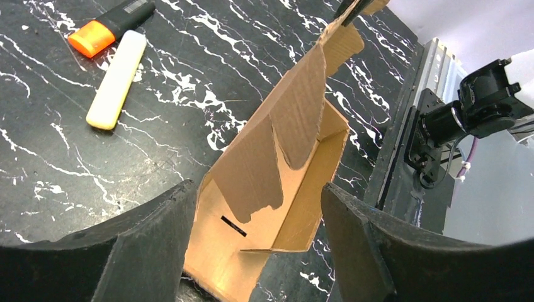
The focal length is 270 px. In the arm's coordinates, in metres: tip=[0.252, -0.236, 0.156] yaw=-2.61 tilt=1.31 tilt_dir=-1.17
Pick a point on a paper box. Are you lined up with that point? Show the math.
Paper box: at (269, 187)
Spot straight below the gripper: (257, 185)
Gap right in the image ≈ 0.012 m
Gap up in the image ≈ 0.003 m
Image right, in the arm's axes = (cos(yaw), sin(yaw)) = (cos(-2.61), sin(-2.61)) = (-0.862, -0.507)
Image up, in the arm's axes = (-sin(yaw), cos(yaw)) = (0.507, -0.862)
Move = gap right · image right + gap up · image up = 0.012 · (-0.862, -0.507) + 0.003 · (0.507, -0.862) = (-0.009, -0.009) m
New position = tip + move = (0.252, -0.236) + (-0.009, -0.009) = (0.243, -0.245) m
Distance to move = √((-0.009)² + (-0.009)²) = 0.013 m
Lined up (within 0.02 m)? 0.013 < 0.02, so yes
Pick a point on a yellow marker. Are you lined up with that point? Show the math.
Yellow marker: at (106, 106)
Spot straight below the gripper: (257, 185)
Gap right in the image ≈ -0.097 m
Gap up in the image ≈ 0.095 m
Image right, in the arm's axes = (cos(yaw), sin(yaw)) = (cos(-2.61), sin(-2.61)) = (-0.862, -0.507)
Image up, in the arm's axes = (-sin(yaw), cos(yaw)) = (0.507, -0.862)
Move = gap right · image right + gap up · image up = -0.097 · (-0.862, -0.507) + 0.095 · (0.507, -0.862) = (0.132, -0.033) m
New position = tip + move = (0.252, -0.236) + (0.132, -0.033) = (0.384, -0.269) m
Distance to move = √(0.132² + (-0.033)²) = 0.136 m
Lined up (within 0.02 m)? 0.136 ≥ 0.02, so no
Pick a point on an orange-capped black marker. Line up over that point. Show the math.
Orange-capped black marker: at (124, 17)
Spot straight below the gripper: (257, 185)
Gap right in the image ≈ -0.102 m
Gap up in the image ≈ 0.207 m
Image right, in the arm's axes = (cos(yaw), sin(yaw)) = (cos(-2.61), sin(-2.61)) = (-0.862, -0.507)
Image up, in the arm's axes = (-sin(yaw), cos(yaw)) = (0.507, -0.862)
Move = gap right · image right + gap up · image up = -0.102 · (-0.862, -0.507) + 0.207 · (0.507, -0.862) = (0.193, -0.127) m
New position = tip + move = (0.252, -0.236) + (0.193, -0.127) = (0.445, -0.363) m
Distance to move = √(0.193² + (-0.127)²) = 0.231 m
Lined up before the move (within 0.02 m)? 0.231 ≥ 0.02, so no
